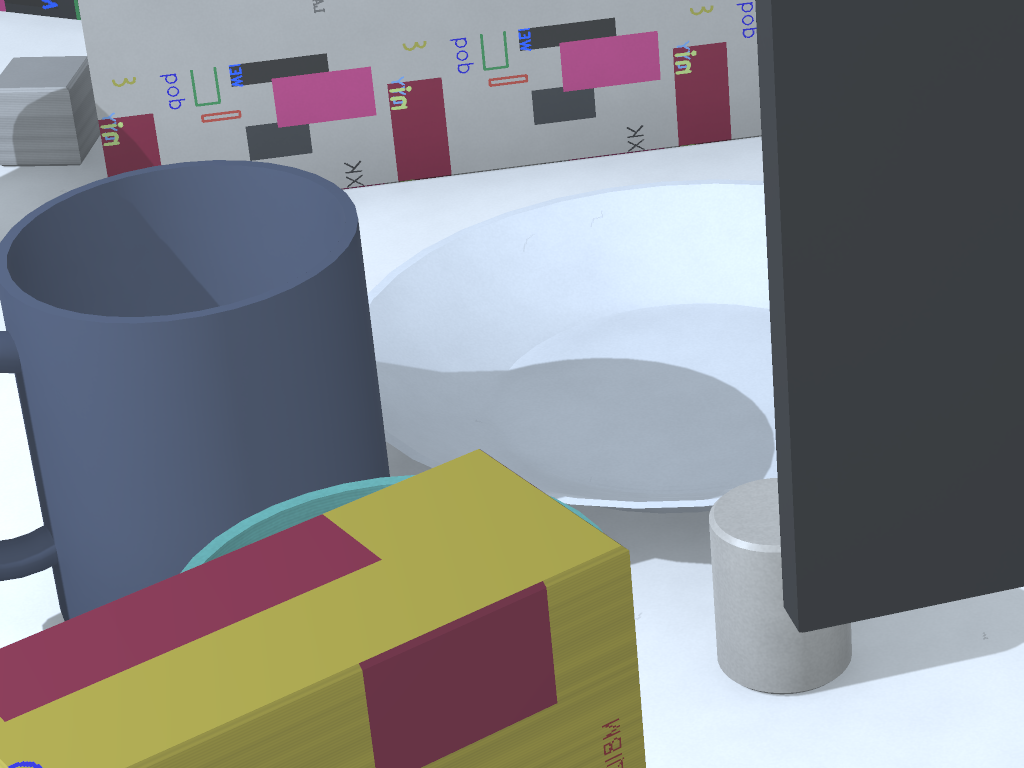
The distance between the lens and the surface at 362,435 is 0.691 m.
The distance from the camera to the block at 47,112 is 0.955 m.
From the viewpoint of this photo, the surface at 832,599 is 0.468 m away.
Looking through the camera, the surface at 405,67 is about 0.911 m away.
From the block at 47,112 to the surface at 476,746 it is 0.581 m.
